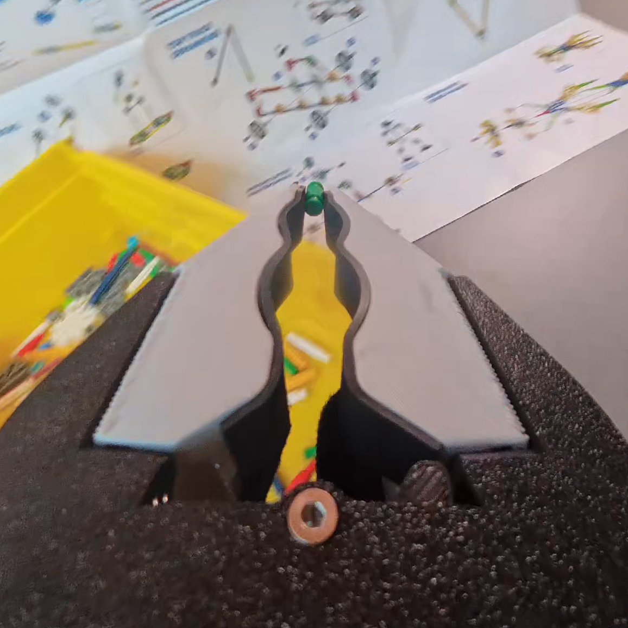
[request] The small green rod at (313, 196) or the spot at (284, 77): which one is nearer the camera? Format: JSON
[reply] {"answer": "small green rod at (313, 196)"}
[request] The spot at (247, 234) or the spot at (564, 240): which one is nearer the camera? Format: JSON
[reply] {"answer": "spot at (247, 234)"}
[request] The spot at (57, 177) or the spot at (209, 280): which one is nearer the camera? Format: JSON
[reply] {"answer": "spot at (209, 280)"}
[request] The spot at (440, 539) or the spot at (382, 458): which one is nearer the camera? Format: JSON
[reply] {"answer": "spot at (440, 539)"}
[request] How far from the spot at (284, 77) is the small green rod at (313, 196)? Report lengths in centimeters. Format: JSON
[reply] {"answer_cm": 26.1}
